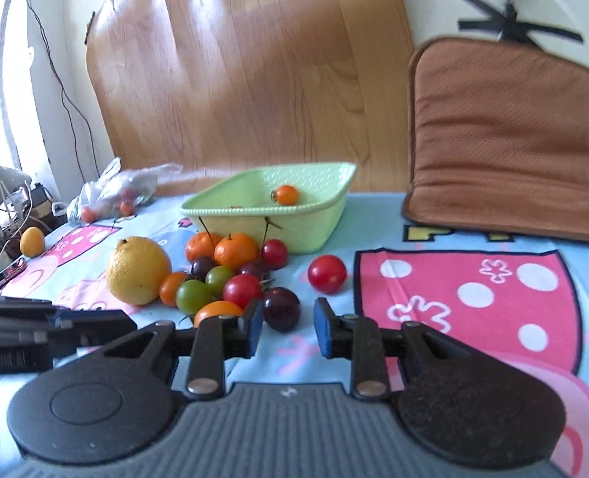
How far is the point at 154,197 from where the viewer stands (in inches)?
17.82

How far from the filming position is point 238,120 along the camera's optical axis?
0.381 m

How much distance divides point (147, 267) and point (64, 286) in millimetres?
155

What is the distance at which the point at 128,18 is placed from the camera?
325mm

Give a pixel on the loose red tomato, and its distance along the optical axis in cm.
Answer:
(326, 274), 16.7 cm

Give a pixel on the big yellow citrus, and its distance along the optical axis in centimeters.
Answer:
(137,270), 17.4 centimeters

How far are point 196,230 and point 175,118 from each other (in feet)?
0.834

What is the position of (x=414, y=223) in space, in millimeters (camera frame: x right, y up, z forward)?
(106, 14, 234)

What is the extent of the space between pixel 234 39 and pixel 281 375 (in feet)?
1.282

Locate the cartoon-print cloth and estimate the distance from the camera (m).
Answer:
(465,282), 0.154 m

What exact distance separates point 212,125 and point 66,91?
46.9 centimetres

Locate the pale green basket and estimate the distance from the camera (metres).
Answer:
[316,229], 0.202 metres

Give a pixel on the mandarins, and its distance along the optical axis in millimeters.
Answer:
(237, 250), 193 millimeters

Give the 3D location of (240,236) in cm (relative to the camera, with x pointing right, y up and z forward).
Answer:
(-3.9, 0.2, 20.3)

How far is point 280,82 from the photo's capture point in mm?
328

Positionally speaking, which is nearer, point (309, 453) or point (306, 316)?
point (309, 453)

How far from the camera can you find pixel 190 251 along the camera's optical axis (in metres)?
0.210

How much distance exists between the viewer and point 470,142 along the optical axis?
0.865 ft

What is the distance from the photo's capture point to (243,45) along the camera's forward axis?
0.310 meters

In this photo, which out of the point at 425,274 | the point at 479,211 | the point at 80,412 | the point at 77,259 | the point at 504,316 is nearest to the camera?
the point at 80,412

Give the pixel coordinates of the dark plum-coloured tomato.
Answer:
[281,309]

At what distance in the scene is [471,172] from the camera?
276mm

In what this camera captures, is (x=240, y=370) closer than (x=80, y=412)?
No
